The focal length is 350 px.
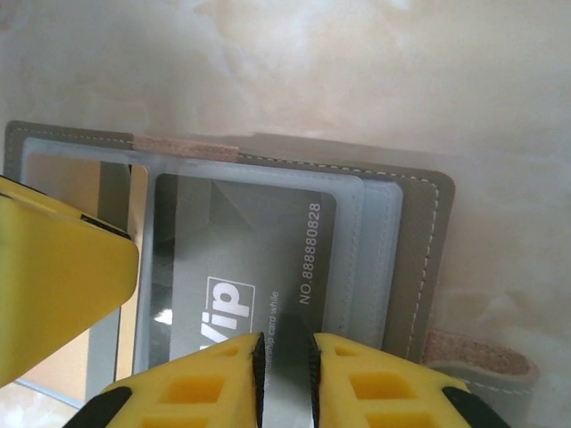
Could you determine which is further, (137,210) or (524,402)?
(137,210)

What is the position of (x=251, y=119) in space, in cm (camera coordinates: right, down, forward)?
(-1.0, -3.0, 10.6)

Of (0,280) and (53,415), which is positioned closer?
(0,280)

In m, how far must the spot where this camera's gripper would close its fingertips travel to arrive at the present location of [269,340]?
0.008

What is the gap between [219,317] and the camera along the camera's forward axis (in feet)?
0.341

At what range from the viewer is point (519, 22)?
82 millimetres

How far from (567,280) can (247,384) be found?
77mm

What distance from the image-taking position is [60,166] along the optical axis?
0.125 m

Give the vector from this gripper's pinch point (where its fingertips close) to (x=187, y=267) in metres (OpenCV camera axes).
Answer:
(-0.030, -0.020, 0.013)

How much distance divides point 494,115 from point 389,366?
6.4cm

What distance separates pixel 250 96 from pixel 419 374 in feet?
0.281

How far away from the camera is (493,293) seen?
3.43 inches

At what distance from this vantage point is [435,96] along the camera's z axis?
0.089 meters

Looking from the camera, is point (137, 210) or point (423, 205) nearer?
point (423, 205)

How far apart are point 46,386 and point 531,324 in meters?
0.163

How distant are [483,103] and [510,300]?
4.9 centimetres

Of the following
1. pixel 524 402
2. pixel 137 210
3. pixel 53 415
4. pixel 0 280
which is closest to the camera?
pixel 0 280

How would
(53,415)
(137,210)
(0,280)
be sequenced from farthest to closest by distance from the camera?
(53,415) → (137,210) → (0,280)

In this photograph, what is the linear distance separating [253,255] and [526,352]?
0.073 metres

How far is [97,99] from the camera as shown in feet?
0.414

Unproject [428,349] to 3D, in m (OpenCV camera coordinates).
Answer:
(0.037, 0.034, 0.090)

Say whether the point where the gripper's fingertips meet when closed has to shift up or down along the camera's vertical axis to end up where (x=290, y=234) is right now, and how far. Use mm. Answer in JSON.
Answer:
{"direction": "up", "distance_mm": 31}

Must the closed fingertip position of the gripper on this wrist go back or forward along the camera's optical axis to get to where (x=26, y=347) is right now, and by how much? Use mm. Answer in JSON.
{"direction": "back", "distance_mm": 25}

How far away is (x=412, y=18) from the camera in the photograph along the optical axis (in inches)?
3.51

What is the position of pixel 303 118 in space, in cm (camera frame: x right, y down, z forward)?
(0.5, -2.9, 10.1)

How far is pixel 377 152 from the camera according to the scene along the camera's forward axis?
0.094 m

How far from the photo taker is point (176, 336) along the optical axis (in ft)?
0.358
